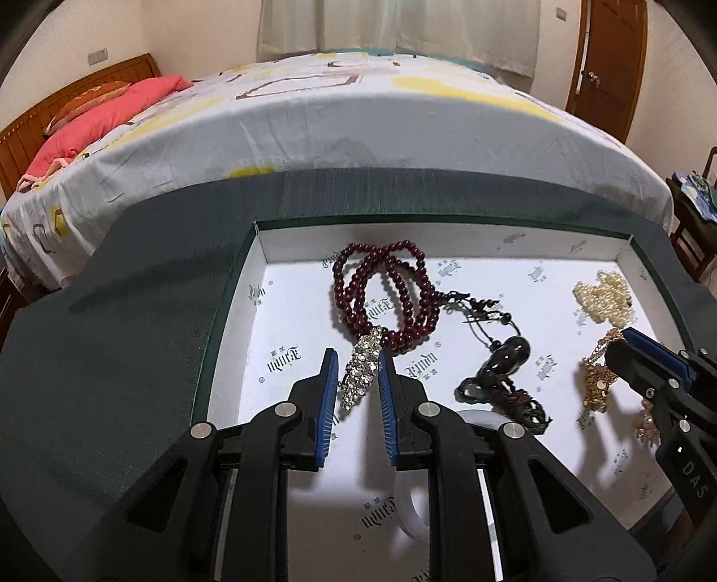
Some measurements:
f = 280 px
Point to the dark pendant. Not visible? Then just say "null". (503,359)
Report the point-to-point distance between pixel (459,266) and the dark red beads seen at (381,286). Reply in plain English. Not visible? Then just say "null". Measured in 3D, the distance from pixel (459,266) to the dark red beads seen at (381,286) is 57 millimeters.
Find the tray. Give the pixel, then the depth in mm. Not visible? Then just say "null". (232,286), 134 millimeters
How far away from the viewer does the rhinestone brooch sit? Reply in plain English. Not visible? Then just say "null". The camera is separated from the rhinestone brooch by 124 millimeters.
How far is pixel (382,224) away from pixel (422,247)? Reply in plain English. The distance of pixel (382,224) from pixel (422,247) is about 32 millimeters.
